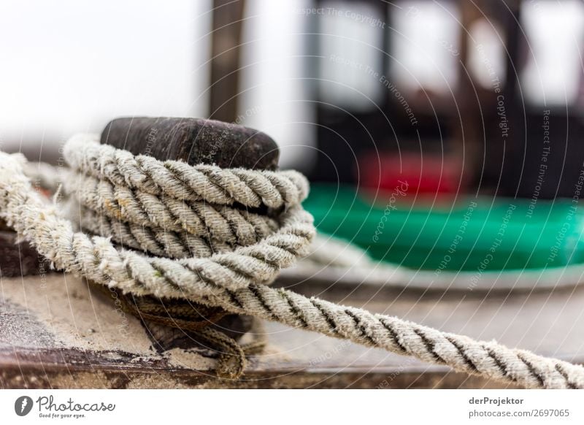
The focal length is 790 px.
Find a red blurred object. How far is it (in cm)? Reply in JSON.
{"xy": [411, 174], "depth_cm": 301.2}
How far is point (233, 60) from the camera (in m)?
2.447
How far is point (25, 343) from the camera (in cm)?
141.6
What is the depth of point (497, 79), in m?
3.008
